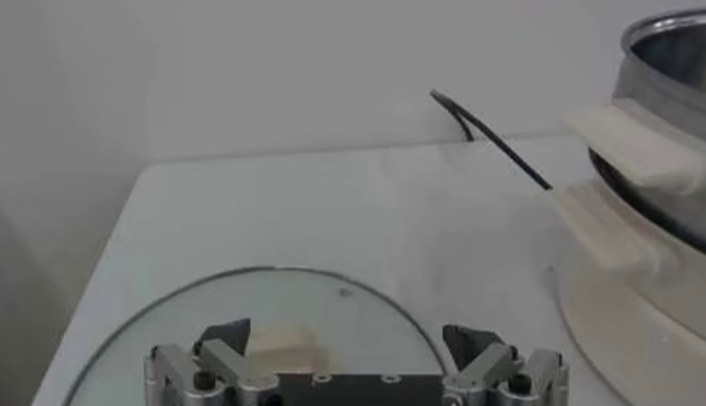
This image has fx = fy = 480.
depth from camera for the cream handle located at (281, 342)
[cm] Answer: 30.4 cm
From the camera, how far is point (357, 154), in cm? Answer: 64.8 cm
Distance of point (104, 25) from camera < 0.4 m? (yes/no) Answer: No
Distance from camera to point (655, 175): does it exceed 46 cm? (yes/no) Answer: No
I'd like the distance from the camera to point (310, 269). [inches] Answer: 17.7 in
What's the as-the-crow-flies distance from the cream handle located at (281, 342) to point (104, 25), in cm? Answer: 43.8 cm
